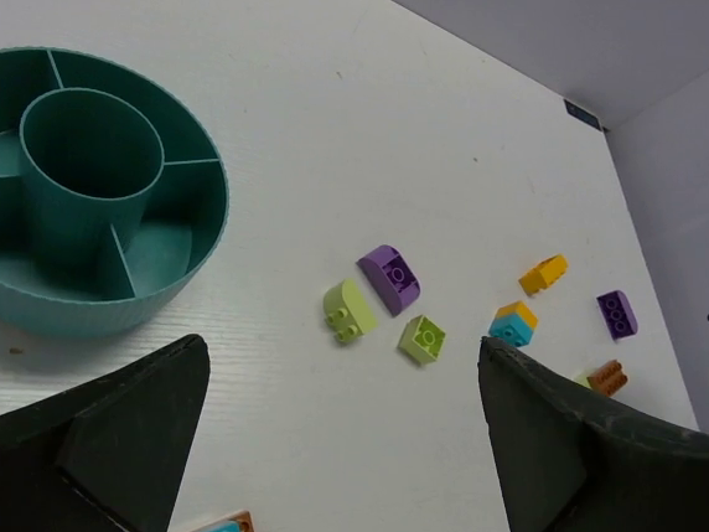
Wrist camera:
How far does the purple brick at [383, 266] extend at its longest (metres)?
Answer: I'd put the purple brick at [383, 266] at 0.059 metres.
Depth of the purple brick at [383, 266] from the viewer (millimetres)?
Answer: Approximately 443 millimetres.
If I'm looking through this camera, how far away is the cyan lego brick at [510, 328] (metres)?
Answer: The cyan lego brick at [510, 328] sits about 0.507 metres away.
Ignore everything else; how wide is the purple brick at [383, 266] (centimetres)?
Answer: Looks like 4.0 centimetres.
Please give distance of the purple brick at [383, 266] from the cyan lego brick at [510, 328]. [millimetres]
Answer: Around 162 millimetres.
